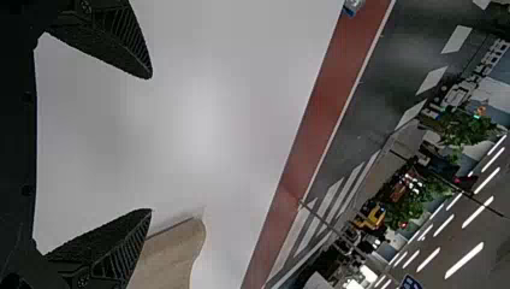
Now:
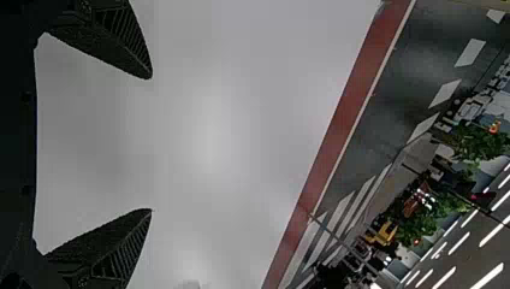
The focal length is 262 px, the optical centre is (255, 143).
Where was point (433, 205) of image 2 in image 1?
[420, 189]
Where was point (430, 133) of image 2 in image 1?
[417, 119]
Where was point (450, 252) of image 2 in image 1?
[435, 233]
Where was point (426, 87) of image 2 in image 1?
[413, 74]
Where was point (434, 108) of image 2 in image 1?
[422, 95]
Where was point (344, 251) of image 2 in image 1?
[334, 235]
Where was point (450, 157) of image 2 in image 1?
[437, 142]
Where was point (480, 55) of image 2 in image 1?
[466, 42]
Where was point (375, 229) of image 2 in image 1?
[365, 214]
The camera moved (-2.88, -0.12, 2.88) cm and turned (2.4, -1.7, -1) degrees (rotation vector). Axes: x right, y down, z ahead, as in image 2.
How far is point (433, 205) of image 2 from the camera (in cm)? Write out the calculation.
In image 1: (420, 189)
Lens distortion: small
Corrected for the turn = (420, 189) rotated by (-2.4, 1.7, 1) degrees = (432, 204)
Parallax in x = 432 − 433 = -1 px, too small to triangulate
Depth by eye ≈ 843.7 cm
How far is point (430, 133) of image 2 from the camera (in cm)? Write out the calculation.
In image 1: (417, 119)
Lens distortion: small
Corrected for the turn = (417, 119) rotated by (-2.4, 1.7, 1) degrees = (428, 133)
Parallax in x = 428 − 430 = -2 px, too small to triangulate
Depth by eye ≈ 713.8 cm
